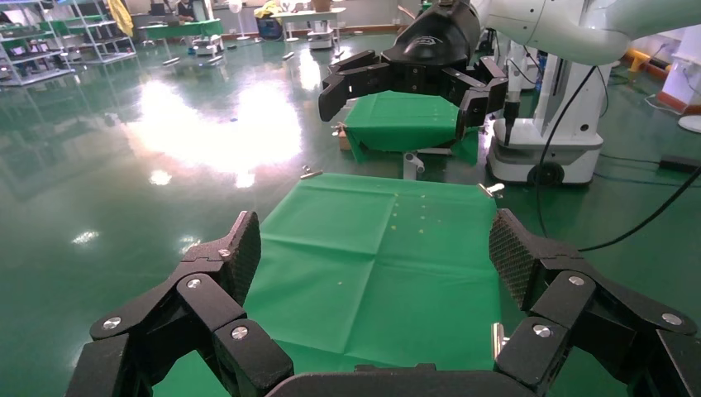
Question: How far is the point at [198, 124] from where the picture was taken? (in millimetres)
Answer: I'd estimate 3582 millimetres.

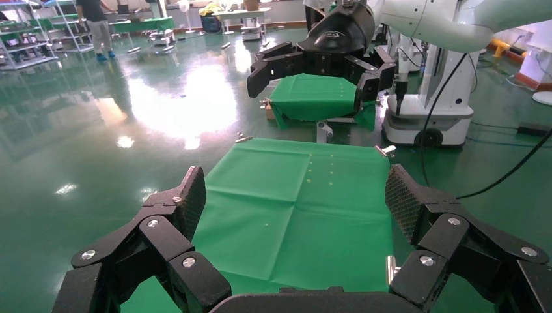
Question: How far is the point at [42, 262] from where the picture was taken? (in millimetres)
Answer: I'd estimate 1604 millimetres.

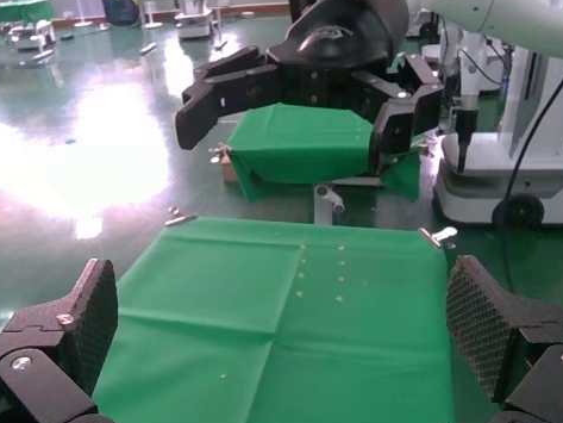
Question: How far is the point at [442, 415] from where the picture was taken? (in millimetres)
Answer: I'd estimate 703 millimetres.

